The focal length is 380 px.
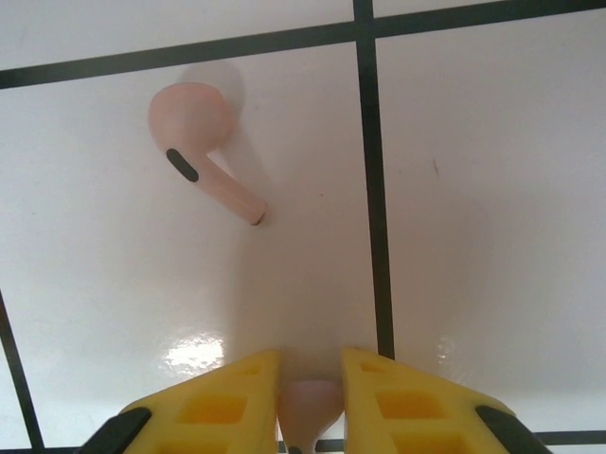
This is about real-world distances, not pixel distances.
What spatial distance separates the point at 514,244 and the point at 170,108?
79mm

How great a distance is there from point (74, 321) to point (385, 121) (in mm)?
92

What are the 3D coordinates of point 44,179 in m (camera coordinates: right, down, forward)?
(-0.062, -0.012, 0.089)

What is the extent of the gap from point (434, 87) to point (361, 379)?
0.202ft

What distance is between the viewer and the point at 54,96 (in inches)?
3.33

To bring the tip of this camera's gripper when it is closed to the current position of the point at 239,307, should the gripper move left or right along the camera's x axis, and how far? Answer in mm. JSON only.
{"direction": "left", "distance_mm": 18}

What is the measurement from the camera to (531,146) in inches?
3.11

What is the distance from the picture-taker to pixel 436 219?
84 millimetres

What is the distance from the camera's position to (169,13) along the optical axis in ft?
0.259

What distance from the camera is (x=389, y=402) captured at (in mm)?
70

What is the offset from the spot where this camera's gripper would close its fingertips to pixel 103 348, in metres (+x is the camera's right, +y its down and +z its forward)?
(-0.054, -0.003, 0.004)

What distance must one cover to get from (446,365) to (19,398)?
0.379ft

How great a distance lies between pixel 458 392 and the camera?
0.219 ft

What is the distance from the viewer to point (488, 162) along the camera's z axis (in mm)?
80

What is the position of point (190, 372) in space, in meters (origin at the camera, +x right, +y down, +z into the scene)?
(-0.029, 0.037, 0.097)

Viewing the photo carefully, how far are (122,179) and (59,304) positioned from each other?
3.8 cm

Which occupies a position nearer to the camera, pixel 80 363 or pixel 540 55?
pixel 540 55

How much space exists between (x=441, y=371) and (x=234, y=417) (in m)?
0.052

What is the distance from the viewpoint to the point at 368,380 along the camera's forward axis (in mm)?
73

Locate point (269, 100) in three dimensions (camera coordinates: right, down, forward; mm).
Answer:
(-7, -28, 81)

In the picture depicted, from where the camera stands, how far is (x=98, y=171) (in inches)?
3.44

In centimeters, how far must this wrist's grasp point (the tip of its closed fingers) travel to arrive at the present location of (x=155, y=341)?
4.0

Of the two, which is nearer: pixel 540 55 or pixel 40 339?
pixel 540 55
